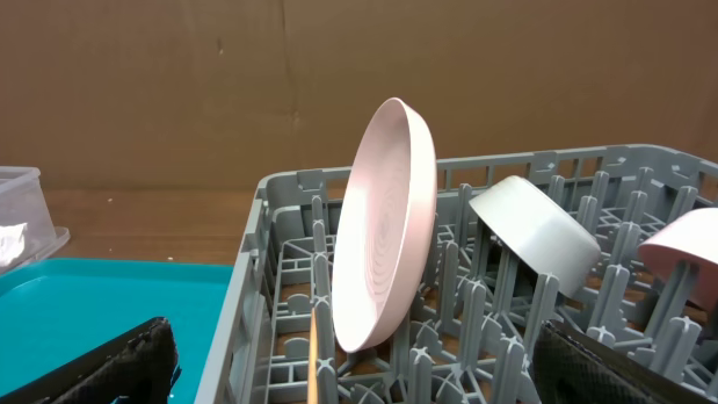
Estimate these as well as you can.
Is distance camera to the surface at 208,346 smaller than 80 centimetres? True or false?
True.
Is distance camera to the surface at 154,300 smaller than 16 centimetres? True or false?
False.
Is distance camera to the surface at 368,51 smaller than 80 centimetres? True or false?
True.
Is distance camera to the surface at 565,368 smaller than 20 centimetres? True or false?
True.
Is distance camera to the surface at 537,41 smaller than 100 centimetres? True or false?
True.
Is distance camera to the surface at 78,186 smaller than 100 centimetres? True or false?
True.
